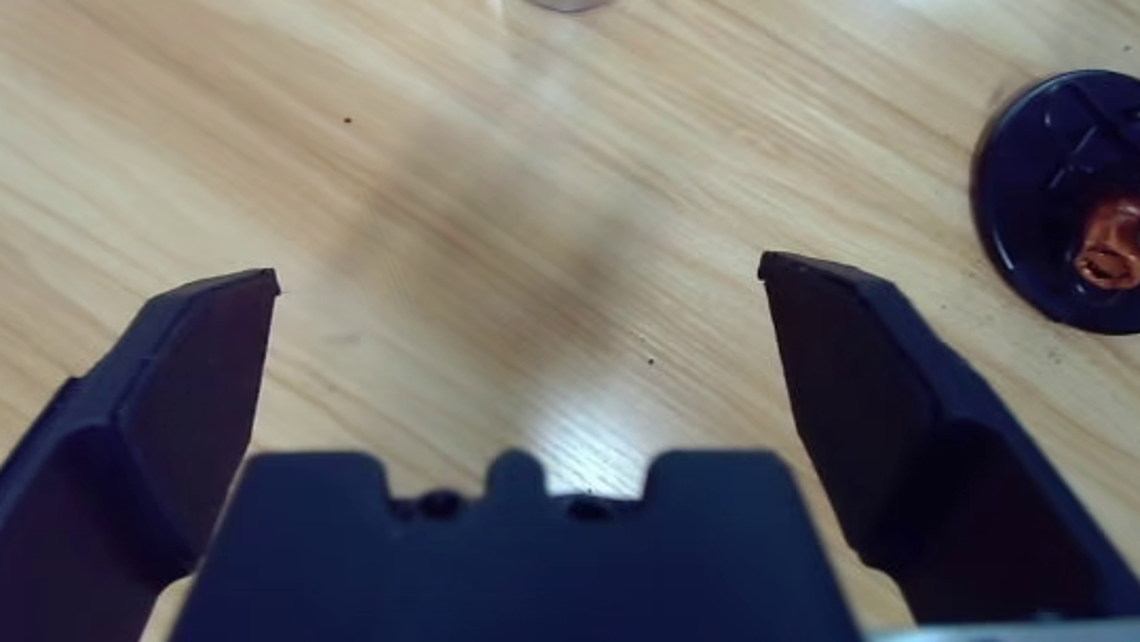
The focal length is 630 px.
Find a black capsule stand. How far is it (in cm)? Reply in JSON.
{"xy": [1077, 201], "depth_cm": 24.4}
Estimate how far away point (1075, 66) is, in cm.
26.6
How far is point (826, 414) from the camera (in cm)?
9.6
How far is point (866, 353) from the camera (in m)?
0.09
